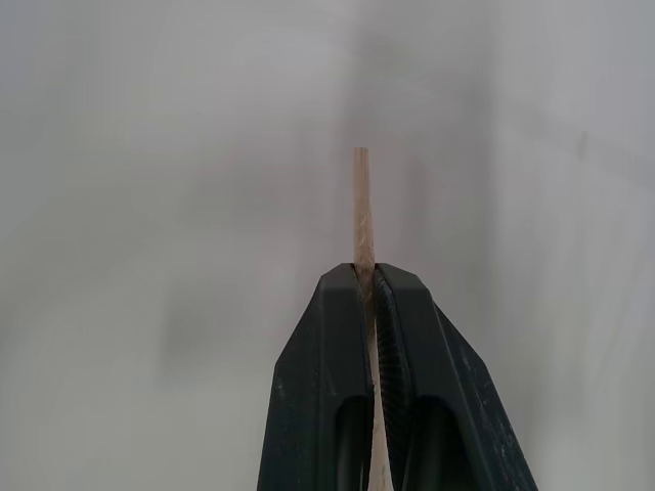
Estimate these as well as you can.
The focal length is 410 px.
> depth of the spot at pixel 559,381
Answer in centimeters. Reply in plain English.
Seen from the camera, the spot at pixel 559,381 lies at a depth of 13.5 centimeters.
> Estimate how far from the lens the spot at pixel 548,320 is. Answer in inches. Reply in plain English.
Seen from the camera, the spot at pixel 548,320 lies at a depth of 5.5 inches.
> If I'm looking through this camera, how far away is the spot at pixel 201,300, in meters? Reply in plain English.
The spot at pixel 201,300 lies at roughly 0.112 meters from the camera.
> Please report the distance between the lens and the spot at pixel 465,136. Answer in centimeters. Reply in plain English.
The spot at pixel 465,136 appears at a camera distance of 14.4 centimeters.
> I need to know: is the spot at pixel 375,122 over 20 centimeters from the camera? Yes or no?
No
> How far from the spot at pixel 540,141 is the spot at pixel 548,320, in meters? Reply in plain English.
distance from the spot at pixel 548,320 to the spot at pixel 540,141 is roughly 0.067 meters
